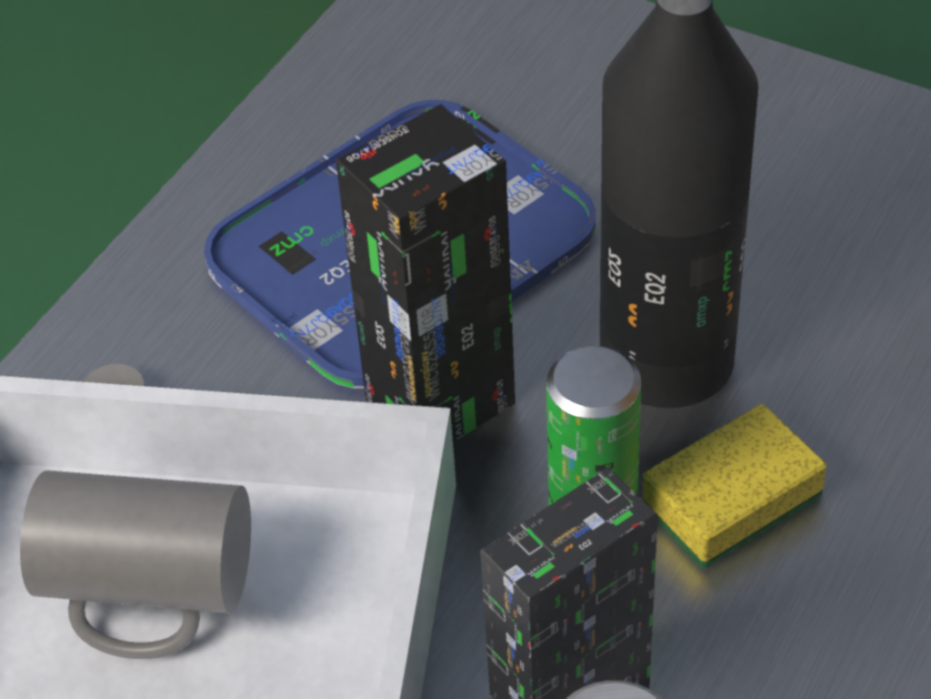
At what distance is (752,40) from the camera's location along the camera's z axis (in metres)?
1.505

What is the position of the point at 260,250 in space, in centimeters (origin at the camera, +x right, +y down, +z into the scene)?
(-14.2, -6.8, 137.6)

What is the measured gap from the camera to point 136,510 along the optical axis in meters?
1.109

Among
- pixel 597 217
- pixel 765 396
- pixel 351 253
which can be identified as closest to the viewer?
pixel 351 253

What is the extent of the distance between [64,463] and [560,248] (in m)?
0.365

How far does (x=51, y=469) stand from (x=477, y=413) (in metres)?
0.271

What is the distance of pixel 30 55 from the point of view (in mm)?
2537

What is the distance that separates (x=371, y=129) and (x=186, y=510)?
42.5 cm

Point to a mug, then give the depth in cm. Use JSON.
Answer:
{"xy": [135, 550], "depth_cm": 110.3}

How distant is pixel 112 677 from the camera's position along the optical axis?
115.3 centimetres

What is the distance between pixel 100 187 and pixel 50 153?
0.093 metres

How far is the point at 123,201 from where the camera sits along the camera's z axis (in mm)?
2352

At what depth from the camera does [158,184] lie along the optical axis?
2.369m

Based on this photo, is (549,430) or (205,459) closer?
(549,430)

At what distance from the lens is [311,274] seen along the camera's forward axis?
1.359m

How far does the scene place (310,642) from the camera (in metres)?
1.163

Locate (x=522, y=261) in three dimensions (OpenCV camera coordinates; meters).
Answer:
(0.039, -0.060, 1.359)

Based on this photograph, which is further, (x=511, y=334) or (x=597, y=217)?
(x=597, y=217)
